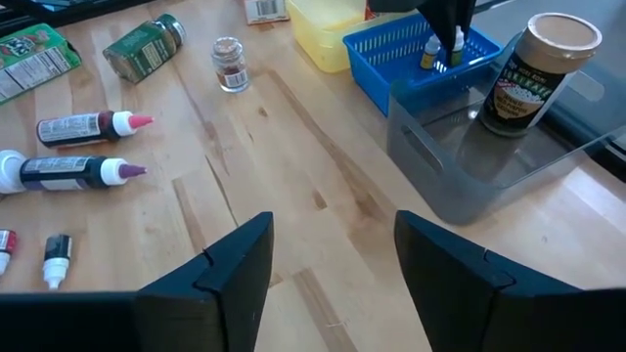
**Would the white cap at (x=57, y=264) get closer to the centre if the camera's view shifted left? Answer in JSON.**
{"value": "yes"}

**Is the white cap at (x=57, y=264) the wrong answer to 'which is more to the right in this image, the white cap at (x=57, y=264) or the jar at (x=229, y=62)?'
Answer in JSON.**
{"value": "yes"}

